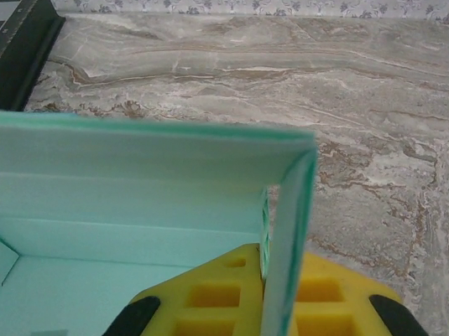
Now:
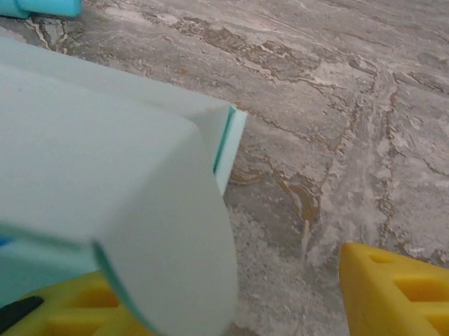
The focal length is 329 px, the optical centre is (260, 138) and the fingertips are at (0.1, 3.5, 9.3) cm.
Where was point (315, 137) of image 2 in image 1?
[379, 260]
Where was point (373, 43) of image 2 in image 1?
[426, 119]
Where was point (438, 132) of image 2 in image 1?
out of view
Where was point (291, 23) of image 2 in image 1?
[334, 110]
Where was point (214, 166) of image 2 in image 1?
out of view
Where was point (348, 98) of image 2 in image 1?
[409, 199]
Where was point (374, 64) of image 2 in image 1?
[432, 146]
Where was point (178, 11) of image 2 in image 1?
[218, 117]
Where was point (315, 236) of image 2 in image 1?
out of view
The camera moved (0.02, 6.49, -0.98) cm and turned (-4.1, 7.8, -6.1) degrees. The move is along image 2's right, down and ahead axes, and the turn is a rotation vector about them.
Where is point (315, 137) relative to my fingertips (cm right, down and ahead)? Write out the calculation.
Match in image 1: (379, 260)
Lens distortion: small
With the camera's turn undone = (379, 260) rotated by (4.1, -7.8, 6.1) degrees = (317, 239)
Shift in y = 239 − 137 = 102 px
Pixels from centre = 239 − 138 = 101 px
Depth = (focal length × move down − pixels from centre × move ahead) ÷ shift = (329 × 6.49 − 101 × (-0.98)) ÷ 102 = (2135.21 − (-98.98)) ÷ 102 = 2234.19 ÷ 102 = 21.9 cm
Right of the camera = (x − centre x) × depth ÷ focal length = (315 − 260) × 21.9 ÷ 329 = 3.7 cm
Down from the camera = (y − centre y) × depth ÷ focal length = (137 − 138) × 21.9 ÷ 329 = -0.1 cm
Offset = (right, down, depth) − fingertips = (3.7, -0.1, 21.9) − (0.1, 3.5, 9.3) = (3.6, -3.6, 12.6) cm
Between the fingers? no
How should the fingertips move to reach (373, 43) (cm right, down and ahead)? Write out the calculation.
Match in image 1: (426, 119)
Lens distortion: small
With the camera's turn undone = (426, 119) rotated by (4.1, -7.8, 6.1) degrees = (376, 112)
Shift in y = 112 − 43 = 69 px
Pixels from centre = 112 − 138 = -26 px
Depth = (focal length × move down − pixels from centre × move ahead) ÷ shift = (329 × 6.49 − (-26) × (-0.98)) ÷ 69 = (2135.21 − 25.48) ÷ 69 = 2109.73 ÷ 69 = 30.6 cm
Right of the camera = (x − centre x) × depth ÷ focal length = (373 − 260) × 30.6 ÷ 329 = 10.5 cm
Down from the camera = (y − centre y) × depth ÷ focal length = (43 − 138) × 30.6 ÷ 329 = -8.8 cm
Offset = (right, down, depth) − fingertips = (10.5, -8.8, 30.6) − (0.1, 3.5, 9.3) = (10.4, -12.3, 21.3) cm
Between the fingers? no
